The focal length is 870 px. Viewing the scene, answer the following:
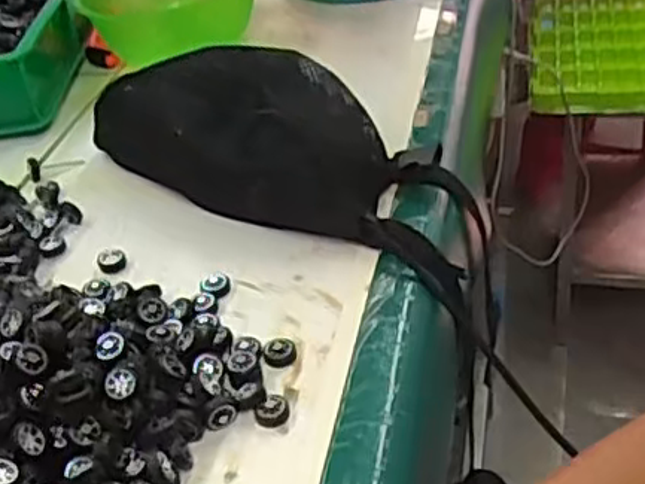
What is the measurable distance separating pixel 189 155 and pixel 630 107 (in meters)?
0.900

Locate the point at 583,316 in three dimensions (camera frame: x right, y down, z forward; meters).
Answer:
(0.459, 0.132, 1.552)

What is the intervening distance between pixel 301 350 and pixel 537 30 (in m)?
1.170

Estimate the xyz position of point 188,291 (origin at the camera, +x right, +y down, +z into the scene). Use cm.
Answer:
(-8.9, 3.3, 57.6)

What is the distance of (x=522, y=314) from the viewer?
1546 mm

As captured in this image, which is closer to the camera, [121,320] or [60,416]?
[60,416]

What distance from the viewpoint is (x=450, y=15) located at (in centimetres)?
91.7

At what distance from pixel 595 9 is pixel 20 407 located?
4.733 ft

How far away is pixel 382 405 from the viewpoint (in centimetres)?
49.1

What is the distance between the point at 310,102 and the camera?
0.641m

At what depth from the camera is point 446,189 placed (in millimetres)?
663

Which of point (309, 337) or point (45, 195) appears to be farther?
point (45, 195)

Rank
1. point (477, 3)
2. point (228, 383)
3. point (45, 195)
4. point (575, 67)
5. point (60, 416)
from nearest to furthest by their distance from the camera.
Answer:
point (60, 416) < point (228, 383) < point (45, 195) < point (477, 3) < point (575, 67)

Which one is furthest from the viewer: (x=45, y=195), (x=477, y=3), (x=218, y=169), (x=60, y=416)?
(x=477, y=3)

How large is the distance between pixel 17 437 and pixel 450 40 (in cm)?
59.4

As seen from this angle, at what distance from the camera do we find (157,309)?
1.789 feet

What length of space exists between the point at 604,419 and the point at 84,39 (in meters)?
1.168

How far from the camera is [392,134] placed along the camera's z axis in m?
0.925

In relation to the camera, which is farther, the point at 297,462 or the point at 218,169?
the point at 218,169

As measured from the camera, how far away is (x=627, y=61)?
1.439 metres

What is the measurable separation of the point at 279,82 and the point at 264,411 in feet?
0.908

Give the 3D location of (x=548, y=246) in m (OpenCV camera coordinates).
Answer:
(0.497, 0.010, 1.933)

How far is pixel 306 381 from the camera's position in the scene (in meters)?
0.510
